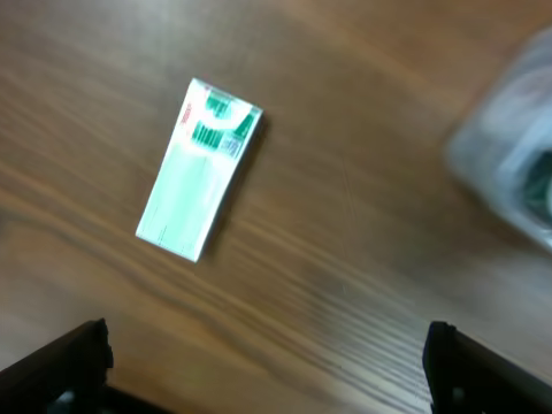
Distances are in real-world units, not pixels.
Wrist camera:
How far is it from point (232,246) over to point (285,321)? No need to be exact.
The distance is about 0.08 meters.

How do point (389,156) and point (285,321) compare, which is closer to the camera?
That would be point (389,156).

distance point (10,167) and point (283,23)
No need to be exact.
About 0.24 meters.

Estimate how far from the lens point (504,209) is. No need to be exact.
It's 0.29 meters away.

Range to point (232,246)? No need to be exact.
It's about 0.30 meters away.

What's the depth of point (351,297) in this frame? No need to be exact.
0.31 meters from the camera.

